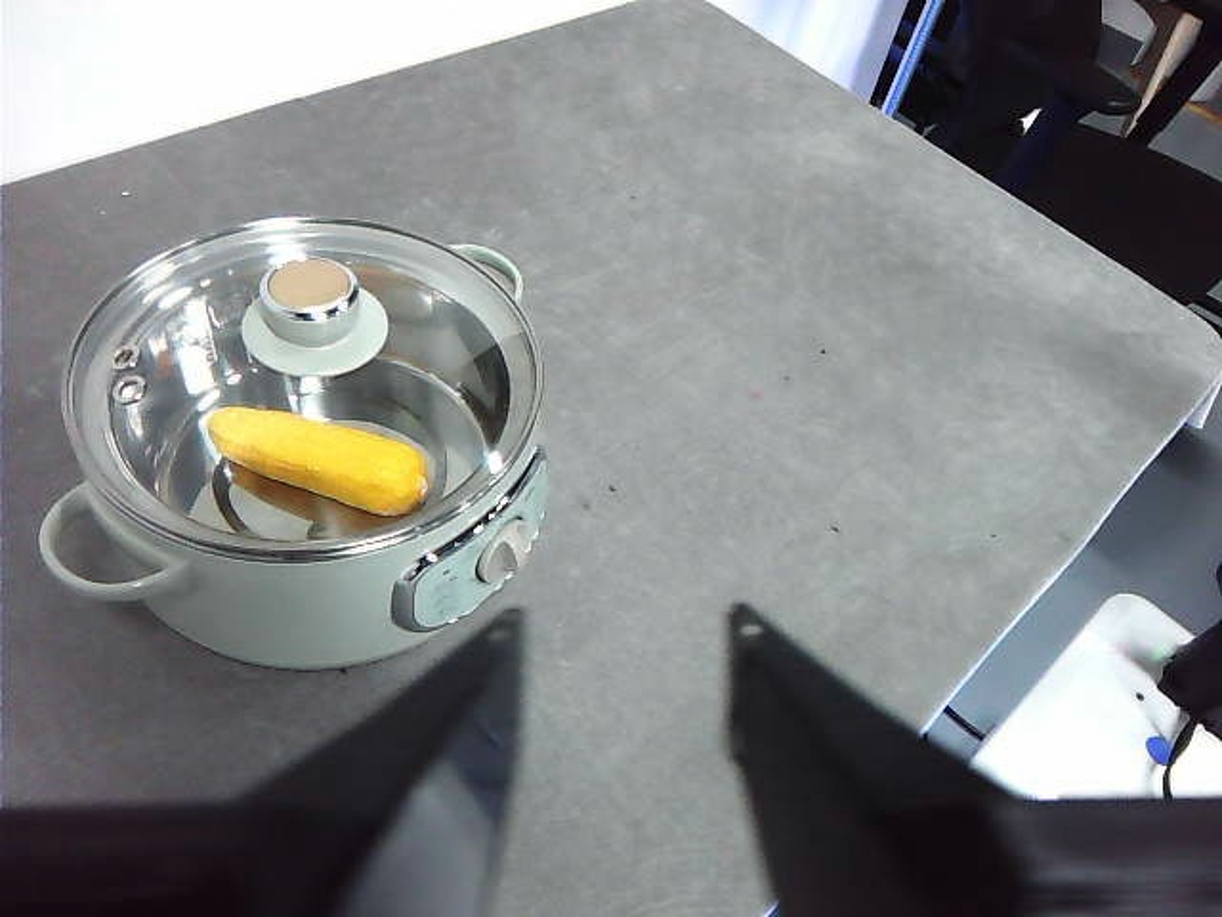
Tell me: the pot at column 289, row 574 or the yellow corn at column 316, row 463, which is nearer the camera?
pot
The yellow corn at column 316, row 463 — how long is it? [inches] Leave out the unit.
5.3
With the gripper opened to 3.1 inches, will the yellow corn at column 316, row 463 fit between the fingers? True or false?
True
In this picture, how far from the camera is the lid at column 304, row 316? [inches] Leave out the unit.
16.2
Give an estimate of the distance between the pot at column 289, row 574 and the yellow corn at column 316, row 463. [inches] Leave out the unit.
4.1
